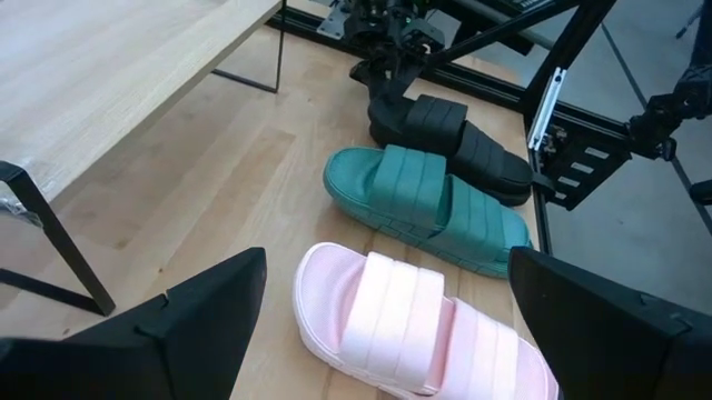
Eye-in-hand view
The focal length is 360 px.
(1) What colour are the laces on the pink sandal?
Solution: The pink sandal has no laces; it has wide slip-on straps.
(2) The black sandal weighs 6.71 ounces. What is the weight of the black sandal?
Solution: 6.71 ounces
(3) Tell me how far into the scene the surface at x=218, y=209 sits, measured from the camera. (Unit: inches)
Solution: 16.4 inches.
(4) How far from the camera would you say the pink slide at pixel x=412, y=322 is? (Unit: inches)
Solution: 11.2 inches.
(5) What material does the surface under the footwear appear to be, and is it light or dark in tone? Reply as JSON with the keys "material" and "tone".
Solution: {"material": "wood", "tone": "light"}
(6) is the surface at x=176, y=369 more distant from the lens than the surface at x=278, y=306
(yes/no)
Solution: No.
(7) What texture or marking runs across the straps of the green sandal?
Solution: parallel grooved lines
